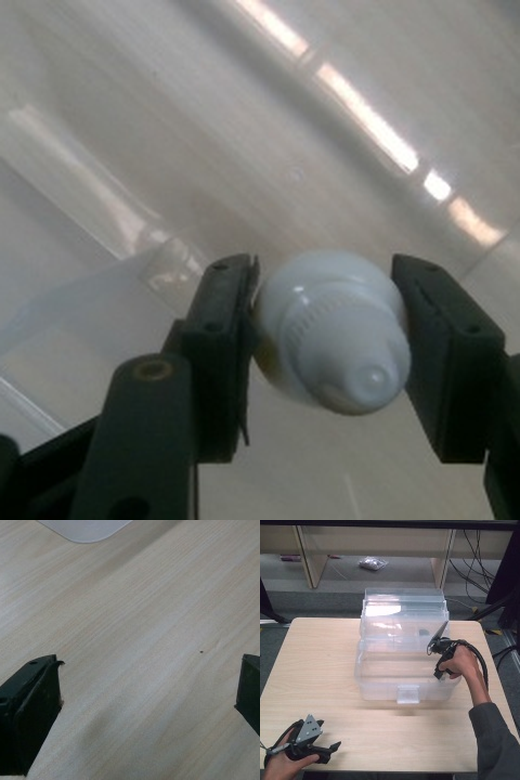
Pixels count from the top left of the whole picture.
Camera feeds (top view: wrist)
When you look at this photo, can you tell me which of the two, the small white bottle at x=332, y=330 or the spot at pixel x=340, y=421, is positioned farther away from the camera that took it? spot at pixel x=340, y=421
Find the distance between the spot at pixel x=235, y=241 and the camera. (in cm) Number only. 18.1
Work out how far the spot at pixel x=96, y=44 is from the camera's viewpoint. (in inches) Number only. 6.8
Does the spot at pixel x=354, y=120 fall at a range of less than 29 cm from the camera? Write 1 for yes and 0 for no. 1
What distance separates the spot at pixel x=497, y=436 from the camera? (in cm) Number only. 7.0
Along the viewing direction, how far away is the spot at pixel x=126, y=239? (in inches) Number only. 7.2
